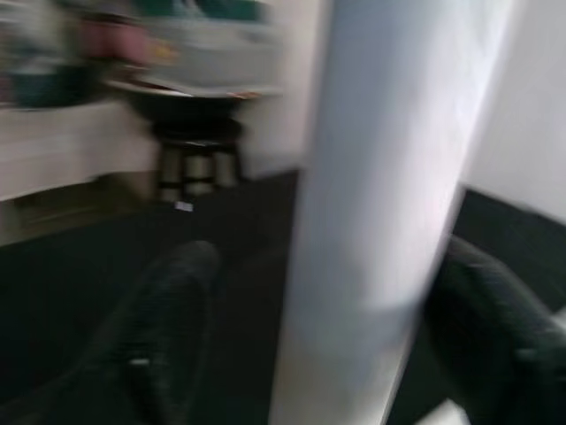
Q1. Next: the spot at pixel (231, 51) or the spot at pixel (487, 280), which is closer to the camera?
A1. the spot at pixel (487, 280)

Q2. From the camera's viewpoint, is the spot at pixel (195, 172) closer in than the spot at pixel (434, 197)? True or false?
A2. false

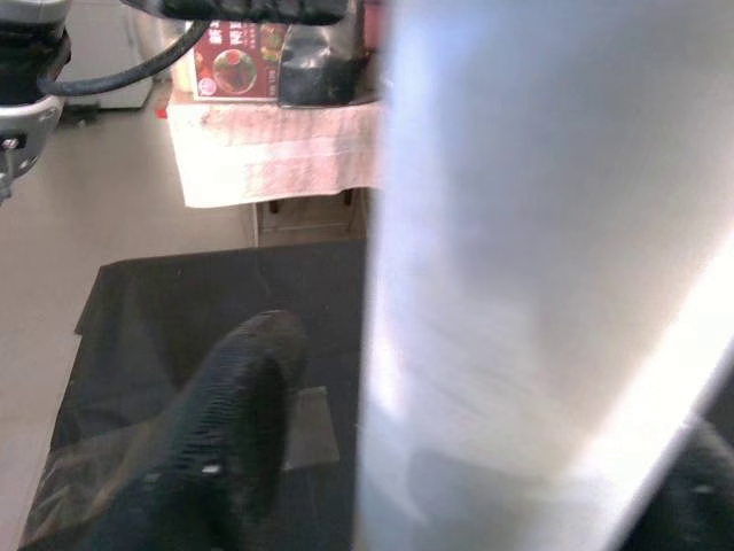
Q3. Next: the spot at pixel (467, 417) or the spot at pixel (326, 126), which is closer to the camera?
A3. the spot at pixel (467, 417)

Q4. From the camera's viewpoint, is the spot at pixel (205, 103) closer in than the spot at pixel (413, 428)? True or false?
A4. false

